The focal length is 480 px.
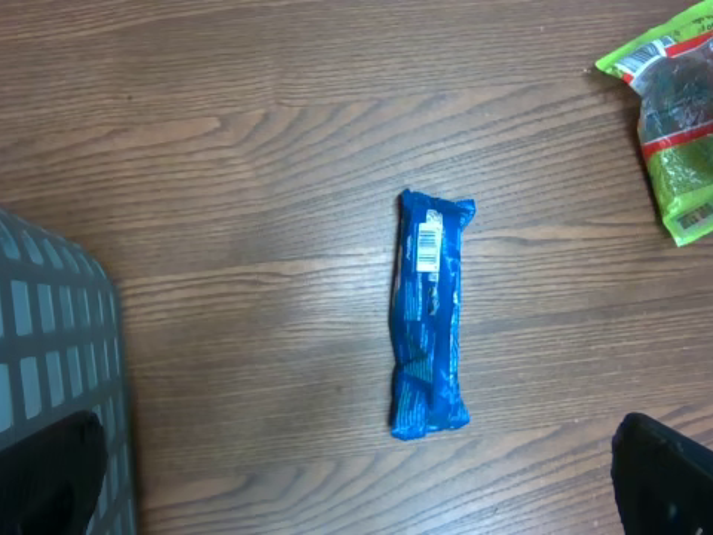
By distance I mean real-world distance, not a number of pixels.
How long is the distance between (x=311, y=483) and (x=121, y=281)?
0.220 m

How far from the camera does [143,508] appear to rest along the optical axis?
372 mm

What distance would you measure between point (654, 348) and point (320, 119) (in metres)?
0.338

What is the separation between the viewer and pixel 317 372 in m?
0.385

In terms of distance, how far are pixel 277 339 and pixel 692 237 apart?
0.353 m

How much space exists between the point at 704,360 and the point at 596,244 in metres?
0.134

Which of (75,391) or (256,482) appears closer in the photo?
(75,391)

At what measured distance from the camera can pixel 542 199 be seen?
405 millimetres

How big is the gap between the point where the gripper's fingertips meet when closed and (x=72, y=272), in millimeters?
249

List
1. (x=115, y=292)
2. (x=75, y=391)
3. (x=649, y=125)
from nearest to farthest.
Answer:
(x=75, y=391) < (x=115, y=292) < (x=649, y=125)

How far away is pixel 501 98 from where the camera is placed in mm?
408

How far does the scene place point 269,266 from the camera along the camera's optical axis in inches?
15.25

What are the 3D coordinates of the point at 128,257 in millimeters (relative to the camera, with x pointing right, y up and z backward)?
(-181, 8, -381)

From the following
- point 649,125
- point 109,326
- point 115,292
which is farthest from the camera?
point 649,125

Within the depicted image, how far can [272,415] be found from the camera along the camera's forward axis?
0.381m

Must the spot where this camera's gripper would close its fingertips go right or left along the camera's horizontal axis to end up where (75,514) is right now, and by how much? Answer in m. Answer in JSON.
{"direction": "left", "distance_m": 0.047}

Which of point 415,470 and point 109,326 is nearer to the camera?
point 109,326

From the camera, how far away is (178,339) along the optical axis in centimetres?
38.0

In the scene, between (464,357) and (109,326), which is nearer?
(109,326)

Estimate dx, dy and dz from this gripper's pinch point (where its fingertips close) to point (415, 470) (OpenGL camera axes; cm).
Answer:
(4.8, -12.8, -29.0)

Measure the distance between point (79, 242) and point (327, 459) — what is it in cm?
26.1

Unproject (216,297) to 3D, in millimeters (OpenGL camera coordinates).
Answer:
(-112, -24, -383)

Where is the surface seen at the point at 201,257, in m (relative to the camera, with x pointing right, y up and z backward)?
(-0.124, 0.008, -0.384)

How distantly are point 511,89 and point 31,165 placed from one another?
39.8 centimetres

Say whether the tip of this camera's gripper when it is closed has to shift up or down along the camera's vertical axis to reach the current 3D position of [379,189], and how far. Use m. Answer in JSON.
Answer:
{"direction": "up", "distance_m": 0.098}

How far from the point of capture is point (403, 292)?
0.374 m

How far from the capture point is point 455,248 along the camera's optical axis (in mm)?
372
